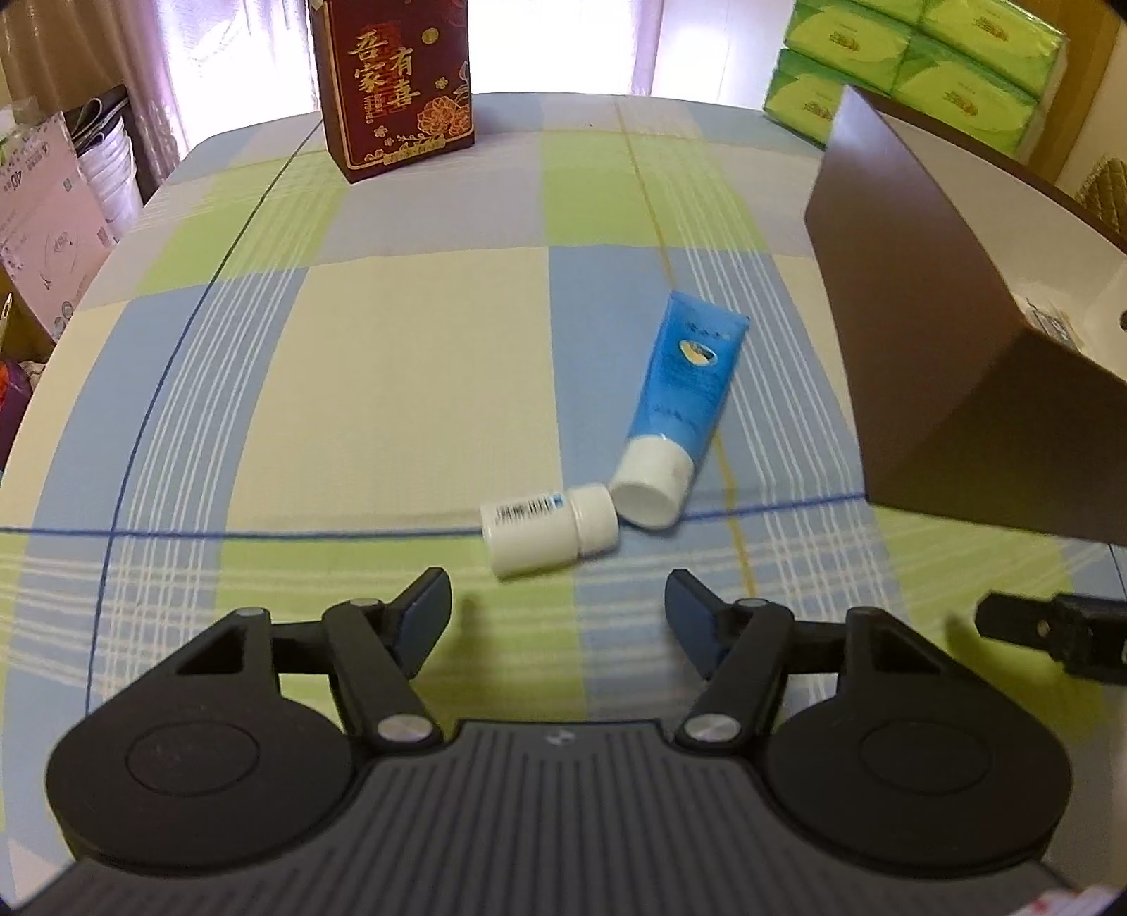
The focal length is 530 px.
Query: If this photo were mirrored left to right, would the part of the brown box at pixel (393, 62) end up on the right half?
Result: yes
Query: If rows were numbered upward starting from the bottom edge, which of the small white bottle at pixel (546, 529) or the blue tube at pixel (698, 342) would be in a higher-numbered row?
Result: the blue tube
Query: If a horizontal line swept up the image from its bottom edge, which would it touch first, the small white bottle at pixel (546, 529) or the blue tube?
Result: the small white bottle
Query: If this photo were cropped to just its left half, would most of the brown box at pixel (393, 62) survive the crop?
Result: yes
